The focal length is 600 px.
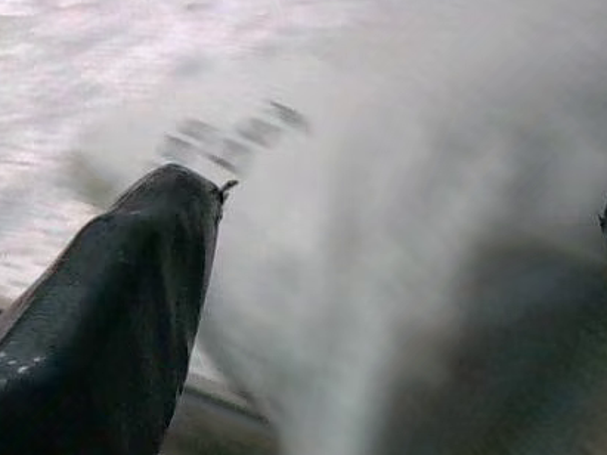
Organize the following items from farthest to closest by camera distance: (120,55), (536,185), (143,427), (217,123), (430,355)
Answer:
(120,55), (217,123), (536,185), (430,355), (143,427)

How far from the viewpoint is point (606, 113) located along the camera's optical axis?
352mm

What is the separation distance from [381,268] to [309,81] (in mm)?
154

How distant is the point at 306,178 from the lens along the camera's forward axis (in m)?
0.335

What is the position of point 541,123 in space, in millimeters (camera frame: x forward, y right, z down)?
(342, 141, -61)

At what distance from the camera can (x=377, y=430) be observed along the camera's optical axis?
0.848ft

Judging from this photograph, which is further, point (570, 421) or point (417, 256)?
point (570, 421)

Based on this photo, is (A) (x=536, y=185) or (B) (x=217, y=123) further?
(B) (x=217, y=123)

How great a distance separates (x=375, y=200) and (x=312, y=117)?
79 millimetres

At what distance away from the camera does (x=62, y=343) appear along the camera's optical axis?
6.2cm

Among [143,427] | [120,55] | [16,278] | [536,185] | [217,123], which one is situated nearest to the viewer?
[143,427]

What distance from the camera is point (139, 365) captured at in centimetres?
7.5

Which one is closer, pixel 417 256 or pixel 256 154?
pixel 417 256

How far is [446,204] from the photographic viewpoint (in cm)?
30.9

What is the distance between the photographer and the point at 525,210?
310mm

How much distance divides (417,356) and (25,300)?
0.717 feet

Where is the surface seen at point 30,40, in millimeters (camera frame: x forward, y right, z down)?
(833, -364, -252)

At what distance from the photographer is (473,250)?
295 mm

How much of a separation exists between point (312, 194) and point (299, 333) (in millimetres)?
74

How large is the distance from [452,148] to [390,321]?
0.364 feet

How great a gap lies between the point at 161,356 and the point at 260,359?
0.249 m

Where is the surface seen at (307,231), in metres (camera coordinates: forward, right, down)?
(0.315, 0.003, 0.001)

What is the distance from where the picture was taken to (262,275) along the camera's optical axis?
0.323 m
